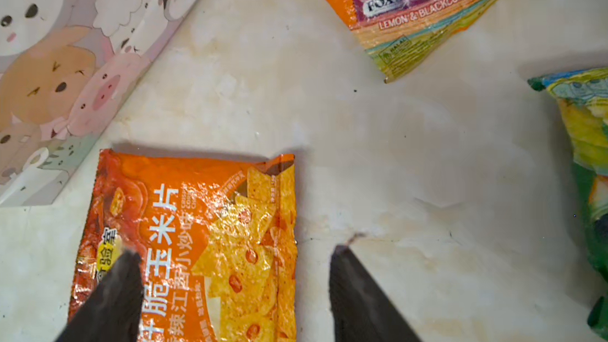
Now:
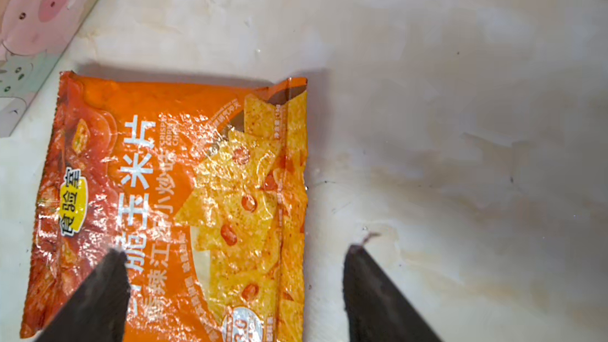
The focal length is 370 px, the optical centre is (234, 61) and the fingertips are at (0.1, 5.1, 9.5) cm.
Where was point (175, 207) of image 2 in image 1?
[193, 260]
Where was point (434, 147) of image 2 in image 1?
[392, 210]
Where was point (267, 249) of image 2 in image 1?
[266, 294]
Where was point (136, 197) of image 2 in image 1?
[161, 251]
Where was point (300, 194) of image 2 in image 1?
[291, 247]
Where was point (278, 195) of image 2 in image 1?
[274, 249]
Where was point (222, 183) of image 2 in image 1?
[230, 239]
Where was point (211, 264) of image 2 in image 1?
[221, 308]
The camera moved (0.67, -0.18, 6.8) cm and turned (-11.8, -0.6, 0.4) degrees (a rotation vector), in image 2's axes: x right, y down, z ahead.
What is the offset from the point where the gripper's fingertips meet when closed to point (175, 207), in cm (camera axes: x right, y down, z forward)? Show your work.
Match in image 1: (193, 260)
Lens distortion: small, but non-square pixels can throw off triangulation
Depth ≈ 19.0 cm
Right of the camera ≈ -3.0 cm
Down from the camera ≈ 7.0 cm
From the fingertips = (right, down, depth) - fingertips = (-3.0, 7.0, 19.0) - (0.1, 5.1, 9.5) = (-3.1, 1.9, 9.5) cm
Between the fingers? no
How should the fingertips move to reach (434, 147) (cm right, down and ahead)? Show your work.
Match in image 1: (392, 210)
Lens distortion: small
With the camera's turn undone = (392, 210) rotated by (11.8, 0.6, -0.4) degrees = (388, 127)
Parallax in x = 388 - 434 = -46 px
Pixels from centre = 388 - 234 = 154 px
Depth = (focal length × move right - pixels from centre × move ahead) / parallax = (370 × 0.67 - 154 × 6.8) / (-46) = (247.9 - 1047.2) / (-46) = -799.3 / (-46) = 17.4 cm
Right of the camera ≈ 9.4 cm
Down from the camera ≈ 3.8 cm
From the fingertips = (right, down, depth) - fingertips = (9.4, 3.8, 17.4) - (0.1, 5.1, 9.5) = (9.3, -1.3, 7.9) cm
Between the fingers? no
